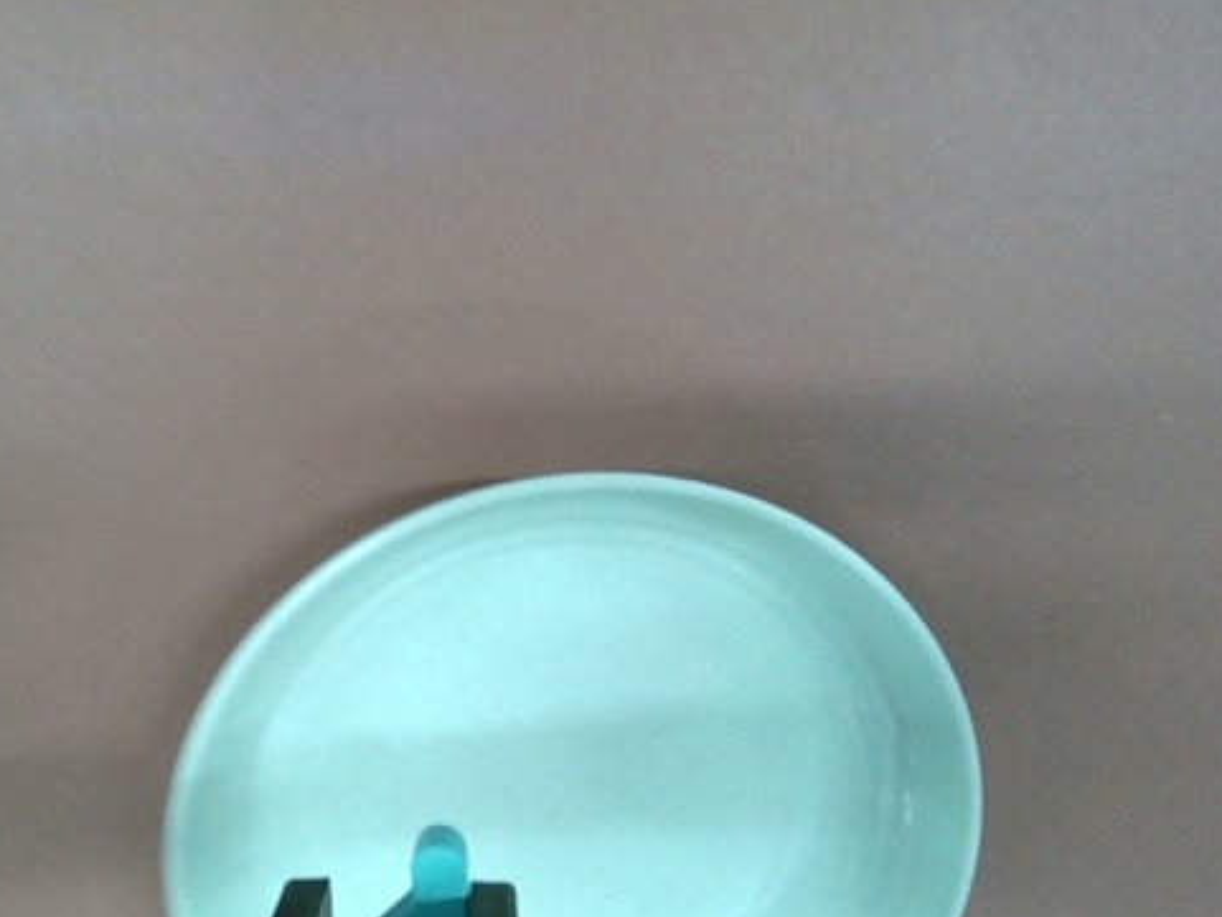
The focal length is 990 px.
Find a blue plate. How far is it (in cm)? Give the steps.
Location: (684, 727)
Edges: (212, 686), (978, 820)
Apparent size = sqrt((978 - 212)**2 + (820 - 686)**2) = 778 px
Physical size ~ 18.6 cm
Distance = focal length * physical size / apparent size = 990 * 18.6 / 778 = 23.7 cm
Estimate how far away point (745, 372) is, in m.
0.23
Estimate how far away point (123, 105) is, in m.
0.20
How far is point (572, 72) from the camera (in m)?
0.21
